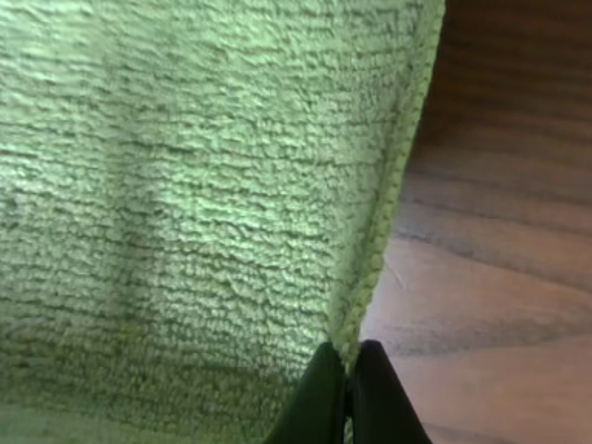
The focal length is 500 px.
The depth of the cloth @ (121, 154) is 0.14 m.
The depth of the surface at (247, 332) is 0.14 m.
The depth of the surface at (543, 293) is 0.13 m.
The depth of the surface at (292, 207) is 0.13 m.
The depth of the surface at (73, 42) is 0.13 m.
The depth of the surface at (23, 196) is 0.15 m.
From the viewpoint of this photo, the surface at (167, 179) is 0.14 m away.
